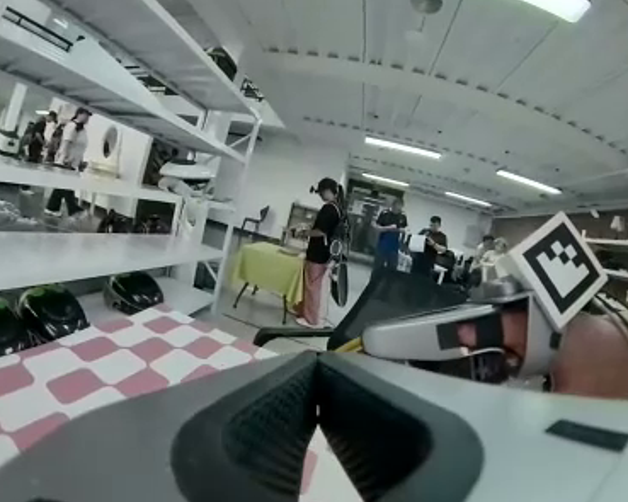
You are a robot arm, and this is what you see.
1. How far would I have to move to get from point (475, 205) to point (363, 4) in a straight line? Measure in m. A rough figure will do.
around 4.8 metres
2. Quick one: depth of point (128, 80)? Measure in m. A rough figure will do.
around 3.2 metres
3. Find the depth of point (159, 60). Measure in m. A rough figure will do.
around 1.2 metres
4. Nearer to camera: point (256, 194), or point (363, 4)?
point (363, 4)
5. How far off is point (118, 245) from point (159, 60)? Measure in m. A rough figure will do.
around 1.2 metres
